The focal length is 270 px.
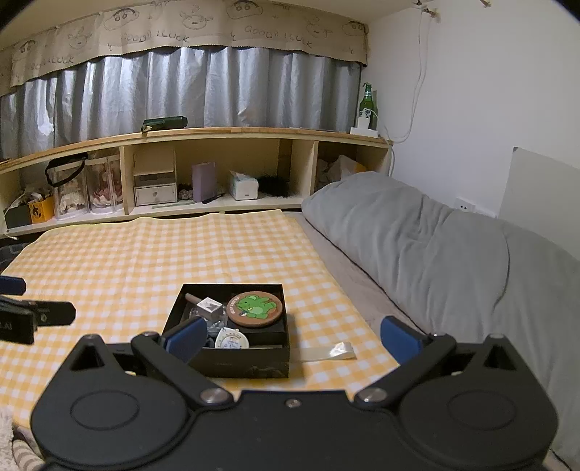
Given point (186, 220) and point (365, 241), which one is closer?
point (365, 241)

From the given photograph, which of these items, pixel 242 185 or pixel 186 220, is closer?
pixel 186 220

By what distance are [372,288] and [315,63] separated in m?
1.058

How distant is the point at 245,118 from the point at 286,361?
41.44 inches

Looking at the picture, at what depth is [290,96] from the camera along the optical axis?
3.592 feet

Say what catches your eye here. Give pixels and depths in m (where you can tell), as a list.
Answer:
- small white block [209, 307]: 0.450 m
- round green-frog coaster [256, 308]: 0.452 m
- green bottle [368, 103]: 1.042 m
- grey pillow [428, 246]: 0.601 m
- wooden shelf [218, 170]
- black open box [239, 361]: 0.361 m

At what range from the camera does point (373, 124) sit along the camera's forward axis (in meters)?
1.088

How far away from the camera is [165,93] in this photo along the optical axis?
901 mm

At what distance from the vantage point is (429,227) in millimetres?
664

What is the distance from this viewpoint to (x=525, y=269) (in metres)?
0.385

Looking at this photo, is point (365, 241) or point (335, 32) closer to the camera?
point (365, 241)

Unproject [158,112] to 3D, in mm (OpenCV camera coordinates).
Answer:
(-589, -599, 934)

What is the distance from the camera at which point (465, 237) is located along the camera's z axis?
552mm

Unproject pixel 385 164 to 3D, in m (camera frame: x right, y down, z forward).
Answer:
(0.386, -0.374, 1.070)

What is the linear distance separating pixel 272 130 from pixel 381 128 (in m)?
0.532

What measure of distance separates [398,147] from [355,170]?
223 millimetres

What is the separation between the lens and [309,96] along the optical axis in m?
1.113

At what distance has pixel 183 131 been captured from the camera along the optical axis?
752 millimetres
